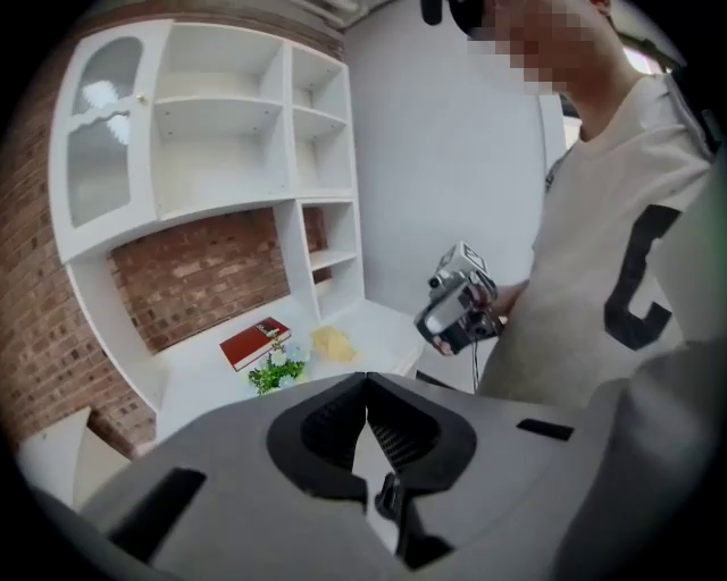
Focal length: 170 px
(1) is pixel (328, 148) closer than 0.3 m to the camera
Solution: no
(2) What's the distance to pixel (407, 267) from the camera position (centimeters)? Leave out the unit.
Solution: 102.4
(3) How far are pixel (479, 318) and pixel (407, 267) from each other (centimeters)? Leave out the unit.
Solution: 82.0
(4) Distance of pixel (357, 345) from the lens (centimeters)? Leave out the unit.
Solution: 61.4
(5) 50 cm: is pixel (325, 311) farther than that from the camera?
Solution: yes
